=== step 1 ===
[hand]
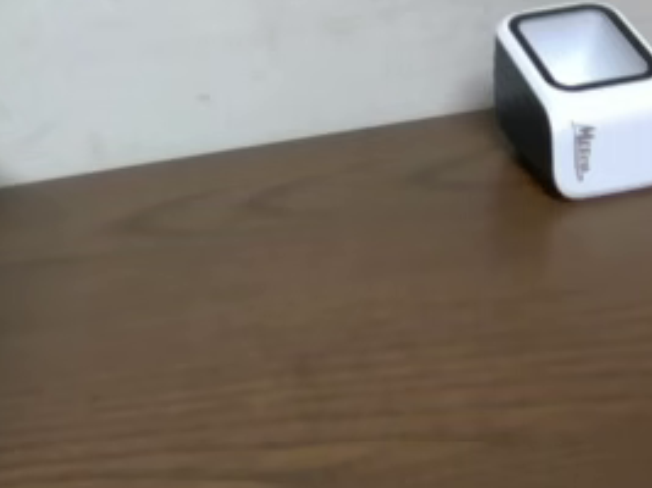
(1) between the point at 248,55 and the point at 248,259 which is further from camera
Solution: point at 248,55
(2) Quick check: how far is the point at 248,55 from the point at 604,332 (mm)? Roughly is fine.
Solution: 330
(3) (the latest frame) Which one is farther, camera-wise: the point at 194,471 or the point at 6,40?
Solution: point at 6,40
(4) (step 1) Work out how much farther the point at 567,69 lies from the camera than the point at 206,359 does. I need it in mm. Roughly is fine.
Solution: 122
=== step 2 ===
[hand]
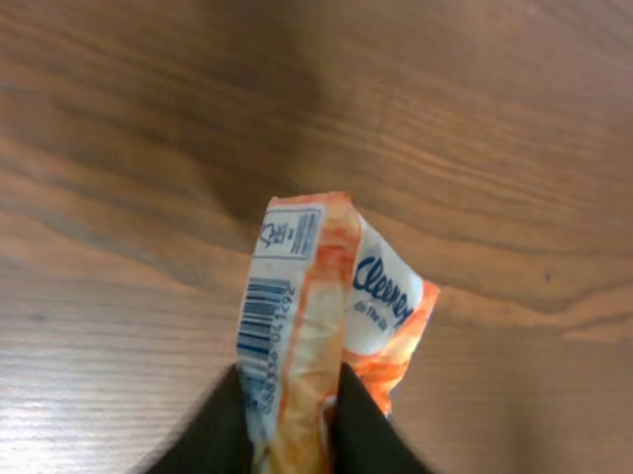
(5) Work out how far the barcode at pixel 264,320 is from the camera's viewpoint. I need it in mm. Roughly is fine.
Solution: 76
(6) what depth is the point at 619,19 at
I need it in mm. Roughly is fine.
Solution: 309
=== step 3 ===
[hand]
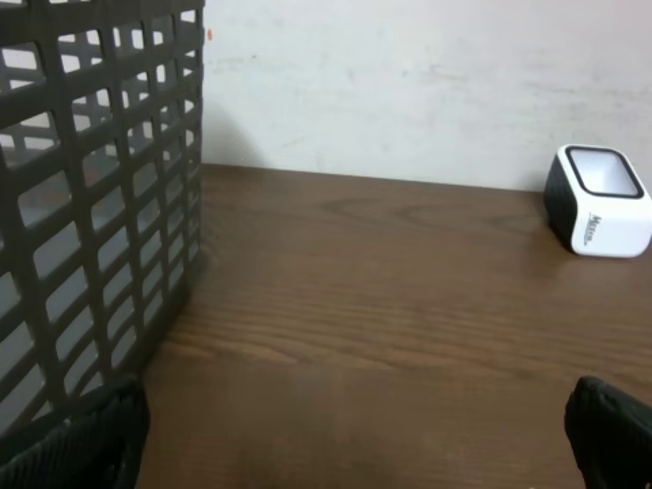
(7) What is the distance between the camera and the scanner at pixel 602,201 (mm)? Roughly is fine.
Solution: 435
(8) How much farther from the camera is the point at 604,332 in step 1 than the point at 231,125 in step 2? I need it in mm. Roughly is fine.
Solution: 213
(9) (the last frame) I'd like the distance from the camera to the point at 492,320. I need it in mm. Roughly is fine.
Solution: 375
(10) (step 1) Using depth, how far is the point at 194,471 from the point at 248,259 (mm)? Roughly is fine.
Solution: 177
